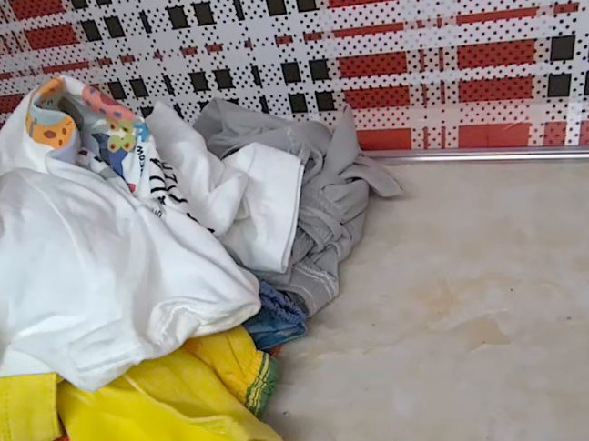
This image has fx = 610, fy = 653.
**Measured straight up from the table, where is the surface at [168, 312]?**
0.104 meters.

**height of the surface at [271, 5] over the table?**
0.132 meters.

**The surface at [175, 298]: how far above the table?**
0.108 meters.

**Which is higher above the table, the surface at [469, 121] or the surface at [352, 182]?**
The surface at [352, 182].

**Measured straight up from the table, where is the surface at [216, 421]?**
0.057 meters.

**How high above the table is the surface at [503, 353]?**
0.000 meters.

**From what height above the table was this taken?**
0.331 meters.

